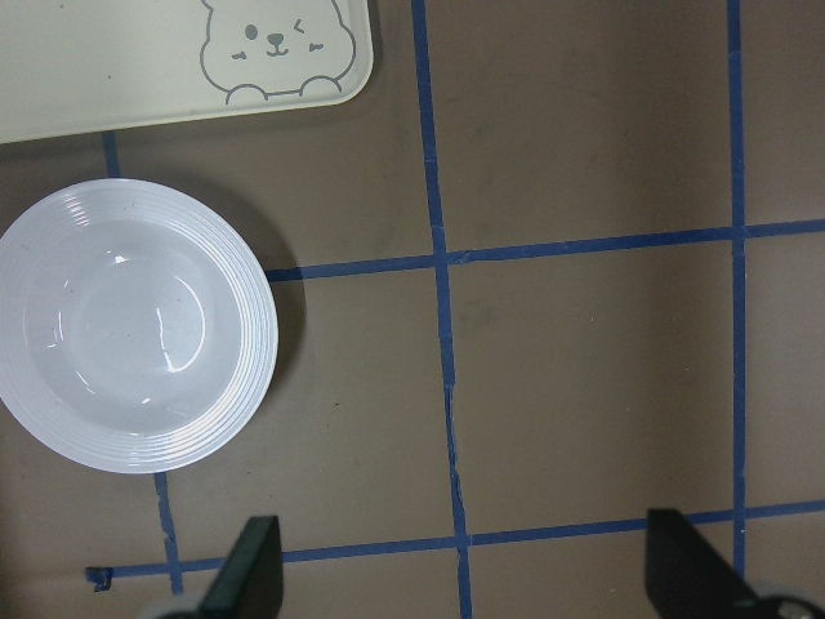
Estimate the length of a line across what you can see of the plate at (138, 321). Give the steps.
Real size ≈ 22.4 cm
Opposite edges: (139, 181), (139, 472)
Size in pixels = 472 - 181 = 291 px
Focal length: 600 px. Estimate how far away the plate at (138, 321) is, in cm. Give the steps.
Distance = focal length × real size / size in pixels = 600 × 22.4 / 291 = 46.2 cm
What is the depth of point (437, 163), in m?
0.462
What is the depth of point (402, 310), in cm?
47.9
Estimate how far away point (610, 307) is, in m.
0.483
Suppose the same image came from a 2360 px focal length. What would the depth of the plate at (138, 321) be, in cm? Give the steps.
Distance = focal length × real size / size in pixels = 2360 × 22.4 / 291 = 181.7 cm
